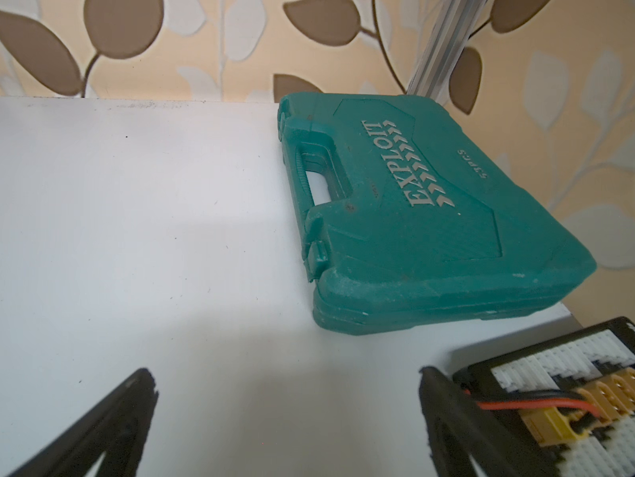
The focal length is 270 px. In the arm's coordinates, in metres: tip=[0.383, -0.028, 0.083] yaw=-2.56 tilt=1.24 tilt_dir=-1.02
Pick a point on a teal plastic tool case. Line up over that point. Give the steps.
Teal plastic tool case: at (410, 215)
Where the gripper would land: (271, 431)
Gap right in the image: about 0.091 m
Gap up in the image: about 0.110 m
Image right, in the arm's axes = (cos(yaw), sin(yaw)) = (cos(-2.56), sin(-2.56)) = (-0.836, -0.549)
Image up, in the arm's axes = (-sin(yaw), cos(yaw)) = (0.549, -0.836)
Move = gap right * image right + gap up * image up = 0.091 * (-0.836, -0.549) + 0.110 * (0.549, -0.836) = (-0.016, -0.142) m
Target = tip + move = (0.383, -0.028) + (-0.016, -0.142) = (0.367, -0.170) m
Distance to move = sqrt((-0.016)^2 + (-0.142)^2) = 0.143 m
Lined up before the move (within 0.02 m)? 0.143 >= 0.02, so no
